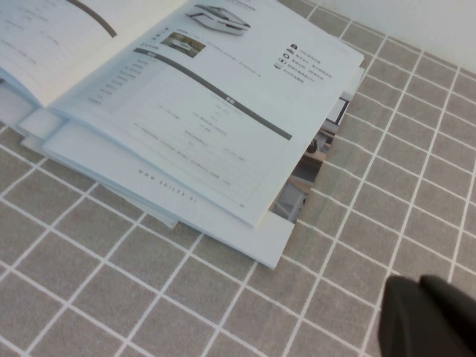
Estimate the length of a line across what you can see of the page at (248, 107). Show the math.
Actual size ≈ 20.4 cm
Opposite edges: (140, 39), (308, 144)
Size in pixels = √((308 - 140)² + (144 - 39)²) = 198 px
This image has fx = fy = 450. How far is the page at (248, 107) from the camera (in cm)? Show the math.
Depth = focal length · actual size / size in pixels = 450 · 20.4 / 198 = 46.4 cm
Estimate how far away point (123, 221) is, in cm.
35.4
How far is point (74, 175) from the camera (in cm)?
37.1
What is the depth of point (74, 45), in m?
0.423
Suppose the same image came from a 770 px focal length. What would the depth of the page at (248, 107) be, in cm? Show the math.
Depth = focal length · actual size / size in pixels = 770 · 20.4 / 198 = 79.3 cm
